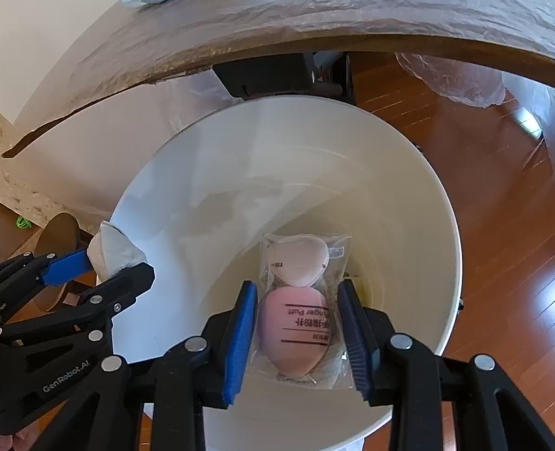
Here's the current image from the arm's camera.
Input: Can you tell how far the spot at (418, 33) is from the camera?
(A) 4.0 cm
(B) 7.5 cm
Output: (B) 7.5 cm
Input: Depth check: which is nearer the camera, the spot at (347, 39) or the spot at (315, 291)?
(A) the spot at (347, 39)
(B) the spot at (315, 291)
Output: (A) the spot at (347, 39)
Input: Tell me the distance from the viewpoint to the spot at (275, 161).
(A) 26.3 cm
(B) 16.4 cm
Output: (A) 26.3 cm
Input: Distance from the spot at (129, 137) to the spot at (112, 19)?
(A) 30.4 cm
(B) 56.7 cm
Output: (A) 30.4 cm
Input: How far is the spot at (129, 137) from where the picture was taken?
(A) 14.7 cm
(B) 27.6 cm
(C) 51.7 cm
Output: (C) 51.7 cm
